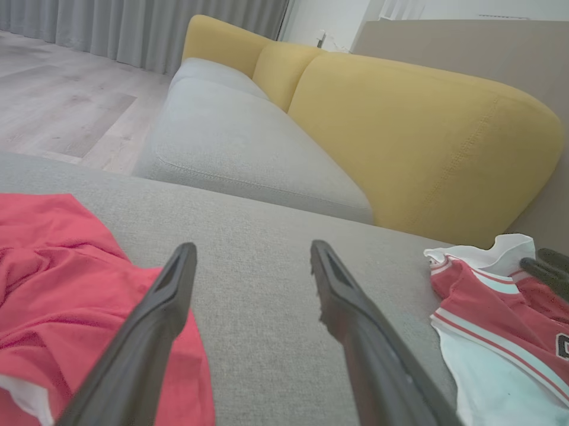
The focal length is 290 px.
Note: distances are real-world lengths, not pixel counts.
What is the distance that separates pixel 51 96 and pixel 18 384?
196.5cm

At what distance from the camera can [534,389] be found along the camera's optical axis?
0.900ft

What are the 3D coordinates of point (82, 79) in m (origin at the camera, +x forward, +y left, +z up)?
(1.981, 1.477, 0.990)

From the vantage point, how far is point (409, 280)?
0.37 m

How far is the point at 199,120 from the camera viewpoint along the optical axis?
743 millimetres

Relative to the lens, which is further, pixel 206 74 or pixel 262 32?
pixel 262 32

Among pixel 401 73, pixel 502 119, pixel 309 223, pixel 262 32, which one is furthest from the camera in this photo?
pixel 262 32

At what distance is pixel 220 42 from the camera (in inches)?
97.54

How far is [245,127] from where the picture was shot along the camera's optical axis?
0.81m

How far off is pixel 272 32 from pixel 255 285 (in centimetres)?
371.5

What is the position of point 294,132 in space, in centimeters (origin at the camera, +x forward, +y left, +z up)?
(102.0, -3.3, 27.6)

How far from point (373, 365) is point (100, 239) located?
202 mm

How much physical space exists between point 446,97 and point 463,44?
1.803 feet

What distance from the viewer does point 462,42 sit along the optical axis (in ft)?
3.50

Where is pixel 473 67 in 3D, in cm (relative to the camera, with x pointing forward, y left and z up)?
(101.3, -61.4, 47.5)

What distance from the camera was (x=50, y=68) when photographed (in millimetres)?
1935

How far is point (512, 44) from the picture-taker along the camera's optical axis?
2.956 feet

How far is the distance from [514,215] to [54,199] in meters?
0.92

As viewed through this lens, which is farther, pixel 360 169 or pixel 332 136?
pixel 332 136

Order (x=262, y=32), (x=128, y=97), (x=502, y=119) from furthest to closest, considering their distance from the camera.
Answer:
1. (x=262, y=32)
2. (x=128, y=97)
3. (x=502, y=119)

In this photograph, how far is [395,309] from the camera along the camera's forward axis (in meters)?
0.30

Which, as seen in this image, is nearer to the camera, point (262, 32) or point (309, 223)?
point (309, 223)

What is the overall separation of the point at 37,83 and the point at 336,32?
75.42 inches
